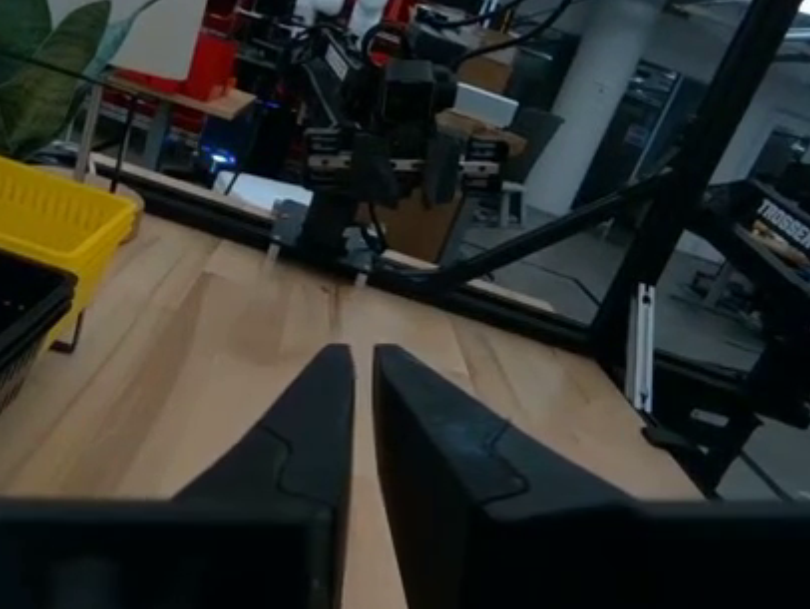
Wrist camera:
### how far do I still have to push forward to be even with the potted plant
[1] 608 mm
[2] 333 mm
[2]

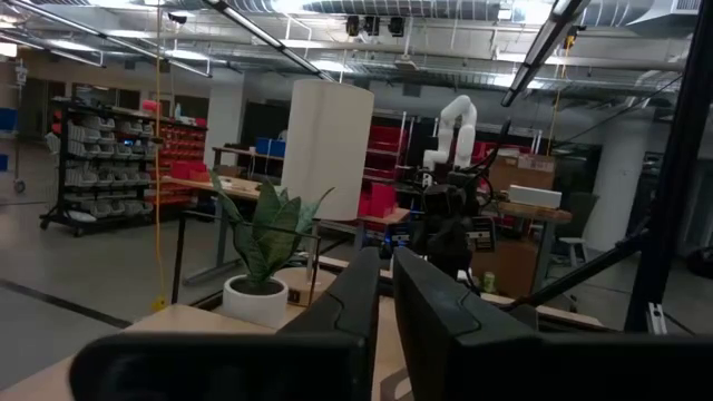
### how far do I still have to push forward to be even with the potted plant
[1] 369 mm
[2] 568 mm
[1]

